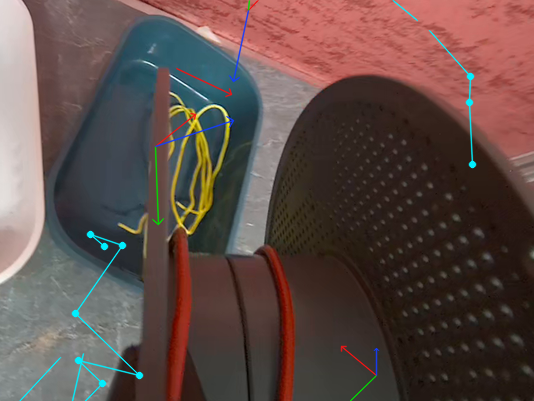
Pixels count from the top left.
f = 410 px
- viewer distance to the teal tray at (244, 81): 0.435m
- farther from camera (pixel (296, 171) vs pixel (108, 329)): Pixel (108, 329)
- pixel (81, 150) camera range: 0.358m
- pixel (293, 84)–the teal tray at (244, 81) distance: 0.155m
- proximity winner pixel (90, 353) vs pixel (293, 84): Pixel (90, 353)
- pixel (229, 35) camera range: 0.539m
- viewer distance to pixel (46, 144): 0.345m
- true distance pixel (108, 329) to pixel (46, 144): 0.165m
